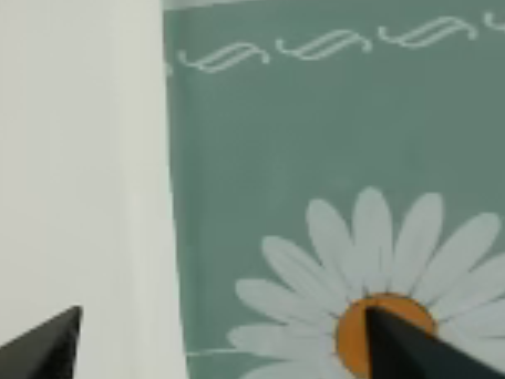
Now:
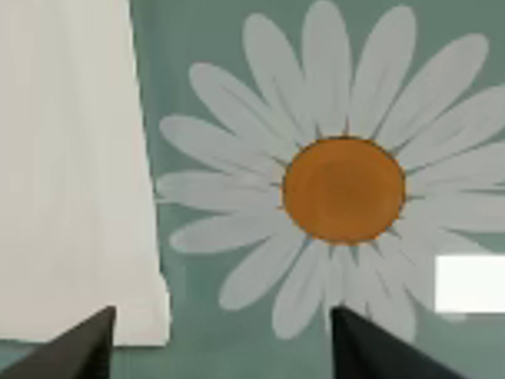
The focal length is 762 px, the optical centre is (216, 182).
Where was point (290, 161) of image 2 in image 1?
[342, 314]
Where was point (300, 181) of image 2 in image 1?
[350, 331]
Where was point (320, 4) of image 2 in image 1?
[368, 191]
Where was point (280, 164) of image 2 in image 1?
[334, 317]
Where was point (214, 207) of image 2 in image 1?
[277, 355]
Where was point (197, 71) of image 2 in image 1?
[268, 243]
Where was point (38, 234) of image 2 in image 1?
out of view
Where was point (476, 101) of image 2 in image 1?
[492, 264]
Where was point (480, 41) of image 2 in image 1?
[493, 218]
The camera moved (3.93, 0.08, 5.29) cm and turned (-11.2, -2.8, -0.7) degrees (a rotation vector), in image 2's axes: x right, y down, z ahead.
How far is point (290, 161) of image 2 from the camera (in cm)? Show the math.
In image 1: (342, 314)
Lens distortion: small
Without the rotation = (342, 314) rotated by (11.2, 2.8, 0.7) degrees = (378, 166)
Parallax in x = 378 - 290 = 88 px
Pixels from centre = 378 - 216 = 162 px
Depth = (focal length · move right - pixels from centre · move ahead) / parallax = (762 · 3.93 - 162 · 5.29) / 88 = (2994.66 - 856.98) / 88 = 2137.68 / 88 = 24.3 cm
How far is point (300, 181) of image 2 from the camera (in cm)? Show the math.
In image 1: (350, 331)
Lens distortion: small
Without the rotation = (350, 331) rotated by (11.2, 2.8, 0.7) degrees = (385, 183)
Parallax in x = 385 - 300 = 85 px
Pixels from centre = 385 - 216 = 169 px
Depth = (focal length · move right - pixels from centre · move ahead) / parallax = (762 · 3.93 - 169 · 5.29) / 85 = (2994.66 - 894.01) / 85 = 2100.65 / 85 = 24.7 cm
